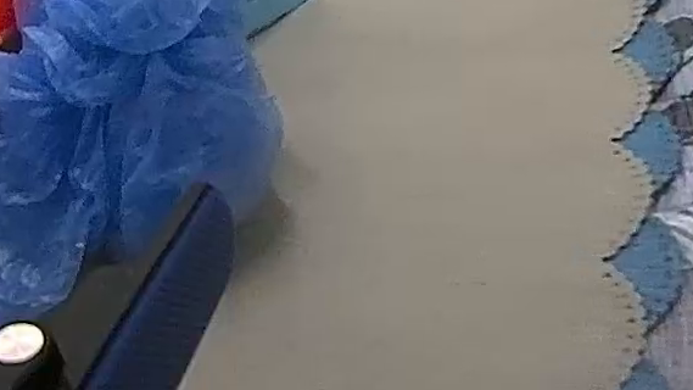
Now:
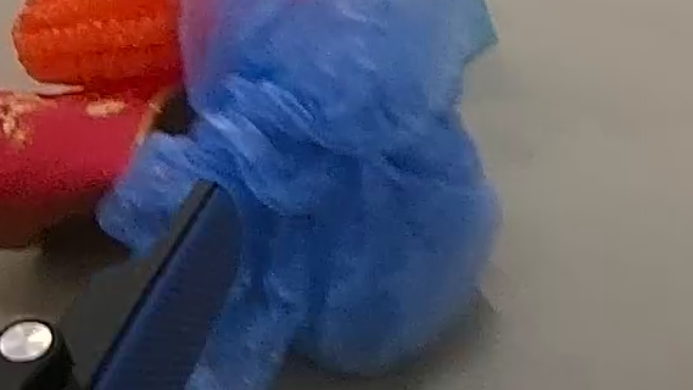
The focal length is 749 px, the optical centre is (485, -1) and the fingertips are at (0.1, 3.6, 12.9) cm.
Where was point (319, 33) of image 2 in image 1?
out of view
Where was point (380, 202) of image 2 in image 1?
[163, 100]
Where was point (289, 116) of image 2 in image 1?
[85, 23]
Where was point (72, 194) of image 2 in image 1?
out of view
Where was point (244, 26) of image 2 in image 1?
out of view
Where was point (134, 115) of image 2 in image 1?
out of view
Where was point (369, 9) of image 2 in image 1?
out of view
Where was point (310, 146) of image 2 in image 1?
[104, 49]
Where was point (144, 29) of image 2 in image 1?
out of view
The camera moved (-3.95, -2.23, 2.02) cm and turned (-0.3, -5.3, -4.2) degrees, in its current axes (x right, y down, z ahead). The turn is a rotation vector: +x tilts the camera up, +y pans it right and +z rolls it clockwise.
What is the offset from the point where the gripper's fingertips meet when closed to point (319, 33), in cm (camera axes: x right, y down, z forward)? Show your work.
Match in image 1: out of view, so can't triangulate
Depth ≈ 13.6 cm
Right of the camera = (x − centre x) × depth ÷ focal length = (319 − 485) × 13.6 ÷ 749 = -3.0 cm
Down from the camera = (y − centre y) × depth ÷ focal length = (33 − (-1)) × 13.6 ÷ 749 = 0.6 cm
Offset = (right, down, depth) − fingertips = (-3.0, 0.6, 13.6) − (0.1, 3.6, 12.9) = (-3.1, -3.0, 0.7) cm
Between the fingers? no
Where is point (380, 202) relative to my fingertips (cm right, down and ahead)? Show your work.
Match in image 1: (163, 100)
Lens distortion: too large to triangulate
Depth ≈ 14.2 cm
Right of the camera ≈ -2.1 cm
Down from the camera ≈ 4.0 cm
Offset = (right, down, depth) − fingertips = (-2.1, 4.0, 14.2) − (0.1, 3.6, 12.9) = (-2.2, 0.4, 1.3) cm
Between the fingers? maybe
